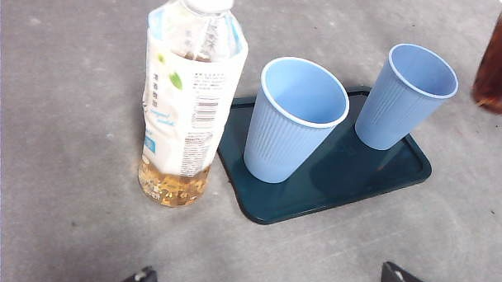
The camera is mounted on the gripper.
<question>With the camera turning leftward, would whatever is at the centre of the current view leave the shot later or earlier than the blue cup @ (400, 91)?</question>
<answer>later</answer>
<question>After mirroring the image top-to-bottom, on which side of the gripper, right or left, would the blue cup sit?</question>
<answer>right</answer>
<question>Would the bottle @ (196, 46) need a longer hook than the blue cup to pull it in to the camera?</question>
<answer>no</answer>
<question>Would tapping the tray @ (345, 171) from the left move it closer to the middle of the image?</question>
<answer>no</answer>
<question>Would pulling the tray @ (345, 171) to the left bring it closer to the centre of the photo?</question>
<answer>yes</answer>
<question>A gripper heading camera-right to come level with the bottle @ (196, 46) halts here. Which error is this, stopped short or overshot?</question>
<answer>overshot</answer>
